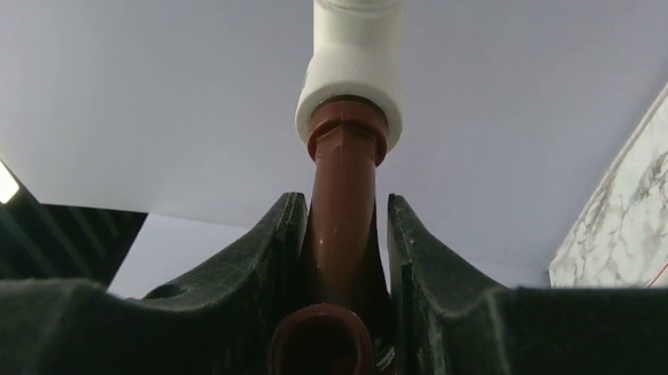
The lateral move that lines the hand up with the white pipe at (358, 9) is 0.4 cm right.
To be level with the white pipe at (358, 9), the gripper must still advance 4.7 cm.
